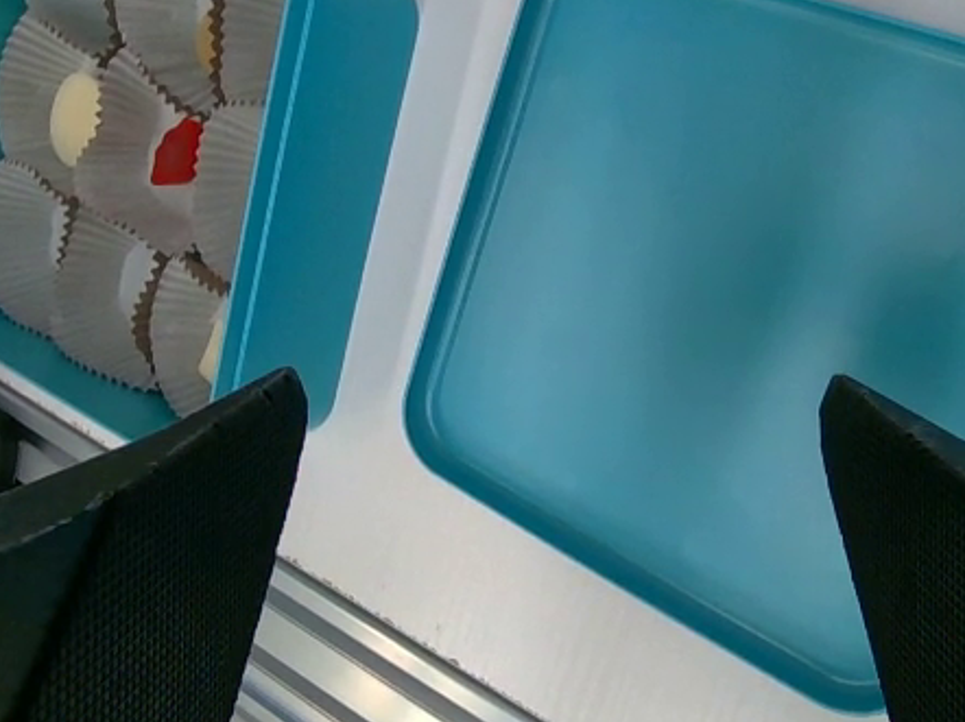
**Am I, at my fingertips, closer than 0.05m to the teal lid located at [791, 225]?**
Nope.

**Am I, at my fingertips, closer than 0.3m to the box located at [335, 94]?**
Yep.

